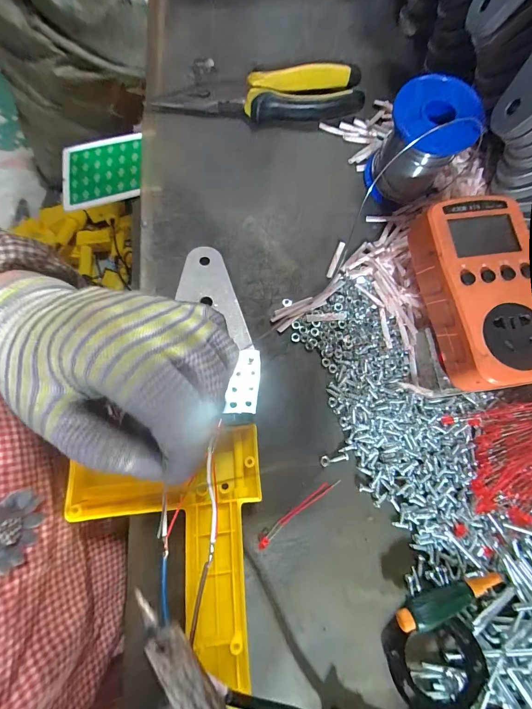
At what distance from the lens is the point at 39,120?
871 millimetres

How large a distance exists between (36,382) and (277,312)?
6.33 inches

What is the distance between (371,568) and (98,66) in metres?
1.110

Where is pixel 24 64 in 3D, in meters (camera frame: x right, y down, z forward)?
(-0.604, -0.726, 0.770)

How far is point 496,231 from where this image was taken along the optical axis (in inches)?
7.83

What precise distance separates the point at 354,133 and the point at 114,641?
43.9 centimetres

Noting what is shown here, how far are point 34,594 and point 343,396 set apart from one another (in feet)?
0.718

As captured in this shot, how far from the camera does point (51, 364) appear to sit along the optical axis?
4.72 inches

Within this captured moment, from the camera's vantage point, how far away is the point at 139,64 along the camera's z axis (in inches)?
29.03

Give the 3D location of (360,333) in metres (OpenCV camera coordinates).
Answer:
(0.073, -0.017, 0.239)

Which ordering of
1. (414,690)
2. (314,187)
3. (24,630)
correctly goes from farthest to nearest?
1. (314,187)
2. (414,690)
3. (24,630)

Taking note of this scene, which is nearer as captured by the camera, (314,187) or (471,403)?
(471,403)

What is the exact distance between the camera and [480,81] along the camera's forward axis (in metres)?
0.251

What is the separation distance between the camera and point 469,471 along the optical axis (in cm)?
22.1

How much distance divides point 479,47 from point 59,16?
37.59 inches

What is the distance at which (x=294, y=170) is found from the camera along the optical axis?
0.888 ft

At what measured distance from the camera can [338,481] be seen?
0.226 meters

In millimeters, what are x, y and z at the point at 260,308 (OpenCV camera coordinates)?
(-5, -37, 247)

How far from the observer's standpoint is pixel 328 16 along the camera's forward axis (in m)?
0.298

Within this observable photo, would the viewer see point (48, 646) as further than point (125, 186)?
No

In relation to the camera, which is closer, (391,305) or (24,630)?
(24,630)

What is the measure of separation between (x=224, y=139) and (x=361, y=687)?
16.48 inches

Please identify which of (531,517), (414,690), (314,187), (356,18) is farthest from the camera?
(356,18)
